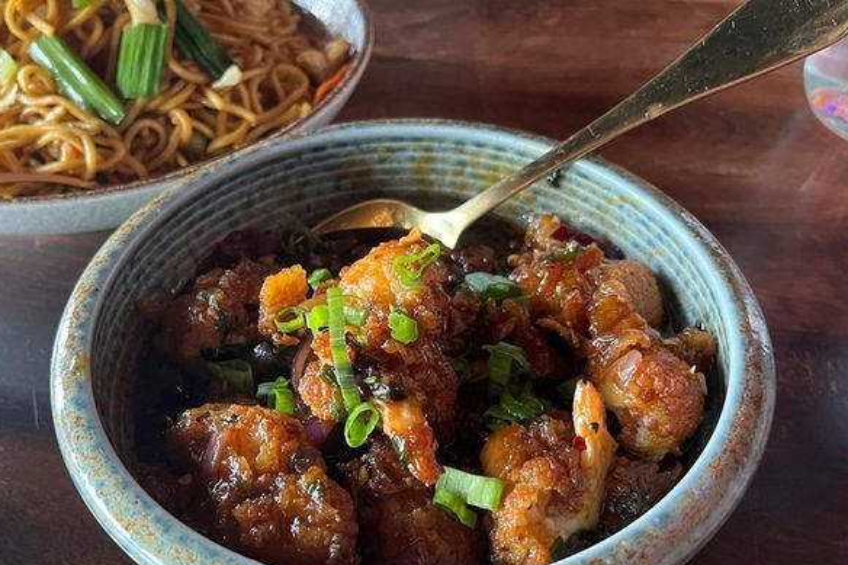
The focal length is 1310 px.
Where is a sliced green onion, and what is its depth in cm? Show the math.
Position in the image: (341, 350)
Endpoints: (330, 288), (350, 410)
Apparent size = sqrt((350 - 330)^2 + (410 - 288)^2) = 124 px
Physical size: about 2.8 cm
Distance = focal length * physical size / apparent size = 1310 * 2.8 / 124 = 29.6 cm
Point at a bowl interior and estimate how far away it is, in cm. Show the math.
Position in the image: (366, 180)
Endpoints: (113, 276), (671, 211)
Apparent size = sqrt((671 - 113)^2 + (276 - 211)^2) = 562 px
Physical size: about 15.2 cm
Distance = focal length * physical size / apparent size = 1310 * 15.2 / 562 = 35.4 cm
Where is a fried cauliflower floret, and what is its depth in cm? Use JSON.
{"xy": [548, 481], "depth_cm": 28.7}
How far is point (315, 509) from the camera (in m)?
0.288
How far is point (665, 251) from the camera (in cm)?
33.5
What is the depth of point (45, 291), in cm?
41.6
